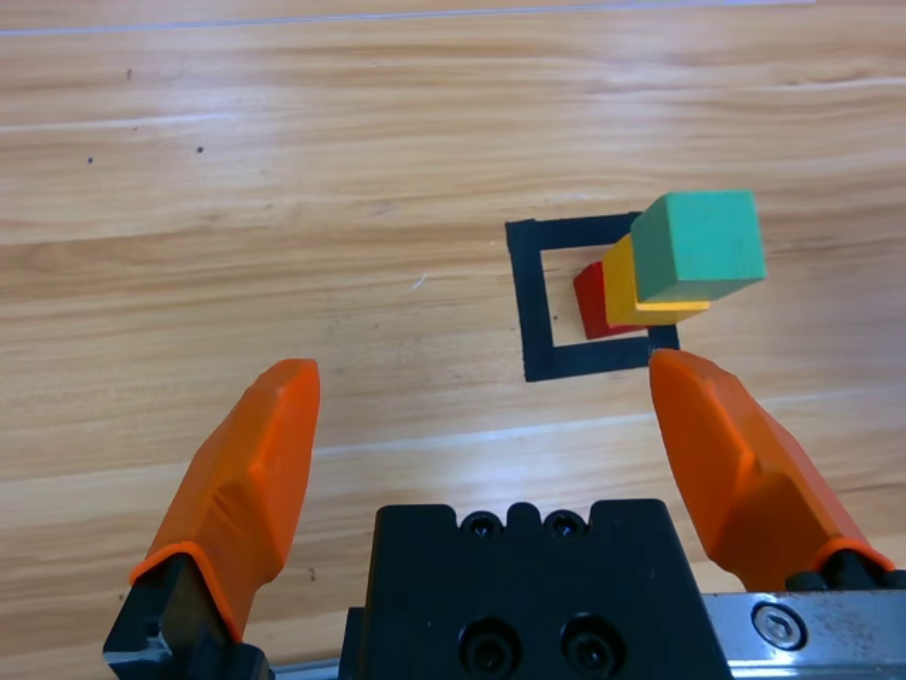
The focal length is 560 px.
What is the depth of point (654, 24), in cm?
39.2
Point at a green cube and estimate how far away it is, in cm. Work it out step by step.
Pixel: (697, 240)
Opposite edges: (694, 191), (701, 298)
Span in pixels = √((701 - 694)² + (298 - 191)²) = 107 px
Real span ≈ 4.9 cm
Depth = focal length · real span / span in pixels = 560 · 4.9 / 107 = 25.6 cm
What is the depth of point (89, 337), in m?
0.327
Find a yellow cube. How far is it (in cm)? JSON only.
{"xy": [620, 296], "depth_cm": 29.1}
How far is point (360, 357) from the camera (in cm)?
33.7
